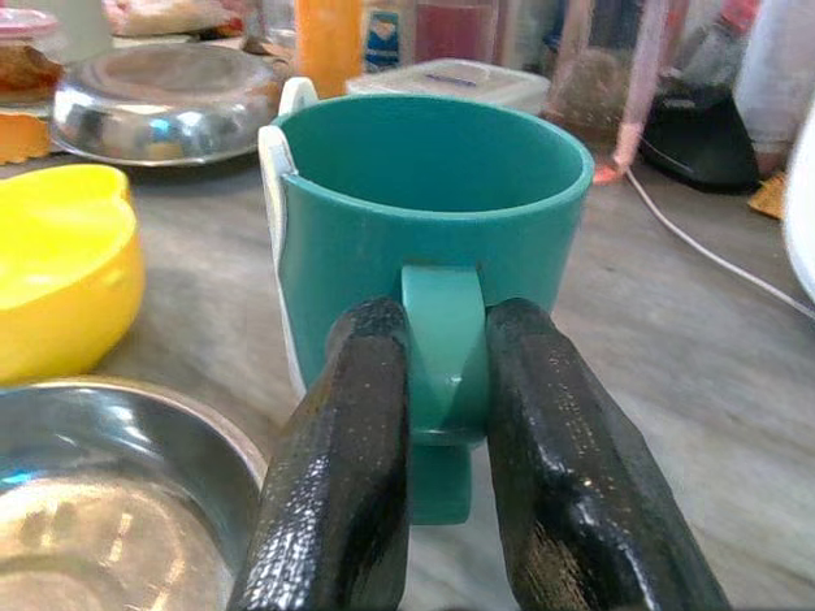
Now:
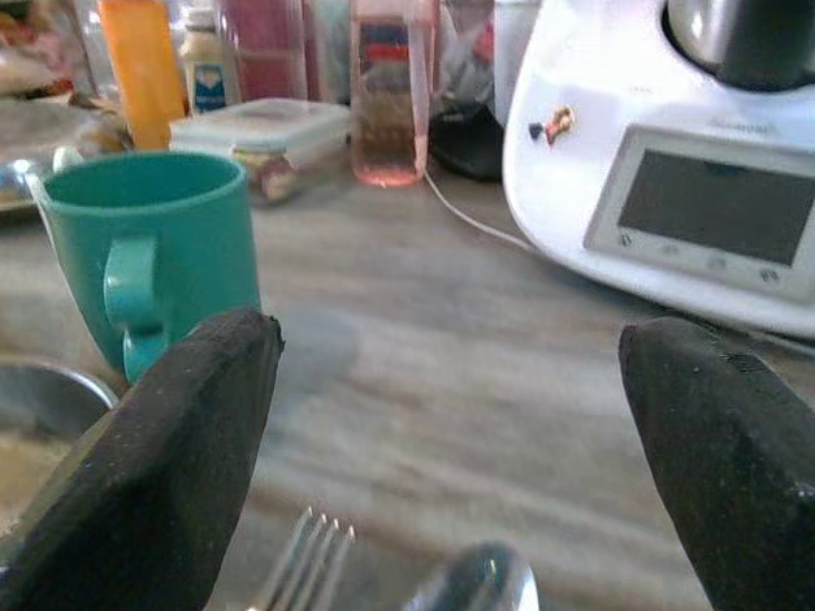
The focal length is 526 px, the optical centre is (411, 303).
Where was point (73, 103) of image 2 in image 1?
[246, 48]
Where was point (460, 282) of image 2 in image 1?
[695, 340]
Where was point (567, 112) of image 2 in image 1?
out of view
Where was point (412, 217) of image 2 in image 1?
[617, 230]
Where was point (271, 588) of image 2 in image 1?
out of view
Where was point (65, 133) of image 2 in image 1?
[236, 83]
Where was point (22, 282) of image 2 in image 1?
[176, 256]
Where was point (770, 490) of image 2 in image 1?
on the gripper
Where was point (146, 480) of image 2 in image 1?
on the gripper
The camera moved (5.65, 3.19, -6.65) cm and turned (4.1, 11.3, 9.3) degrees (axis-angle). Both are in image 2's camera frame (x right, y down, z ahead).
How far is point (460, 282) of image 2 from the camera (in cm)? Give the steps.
Match in image 1: (695, 340)
Lens distortion: small
Without the rotation = (695, 340) rotated by (-4.1, -11.3, -9.3) degrees = (579, 338)
Disparity in x = 579 - 460 = 119 px
Pixels from centre = 579 - 411 = 168 px
Depth = (focal length * move right - pixels from centre * move ahead) / disparity = (526 * 5.65 - 168 * (-6.65)) / 119 = (2971.9 - (-1117.2)) / 119 = 4089.1 / 119 = 34.4 cm
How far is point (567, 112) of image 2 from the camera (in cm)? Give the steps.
Match in image 1: out of view, so can't triangulate
Estimated depth: about 33.9 cm
